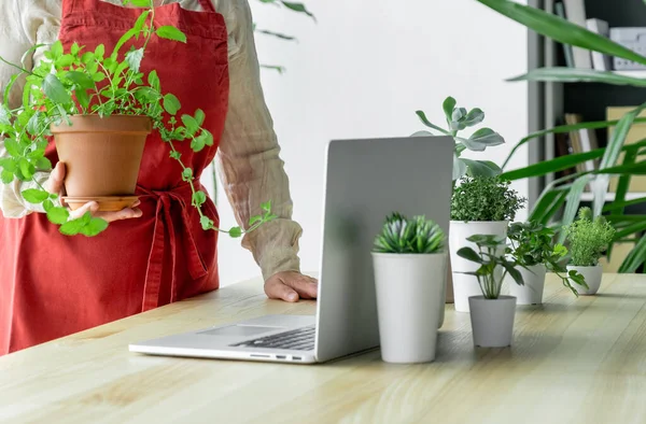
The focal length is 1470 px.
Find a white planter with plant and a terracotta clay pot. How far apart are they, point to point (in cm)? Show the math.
White planter with plant: pixel (409, 287), depth: about 160.9 cm
Terracotta clay pot: pixel (101, 154), depth: about 182.8 cm
Difference in the image plane: about 40.0 cm
Depth difference = 182.8 - 160.9 = 21.9 cm
Total distance = sqrt(difference in the image plane^2 + depth difference^2) = sqrt(40.0^2 + 21.9^2) = 45.6 cm
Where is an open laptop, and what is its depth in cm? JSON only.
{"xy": [342, 256], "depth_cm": 163.9}
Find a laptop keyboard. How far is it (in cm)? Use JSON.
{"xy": [285, 340], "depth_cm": 172.6}
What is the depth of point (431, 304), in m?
1.62
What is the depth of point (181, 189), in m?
2.32
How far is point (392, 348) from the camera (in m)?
1.64
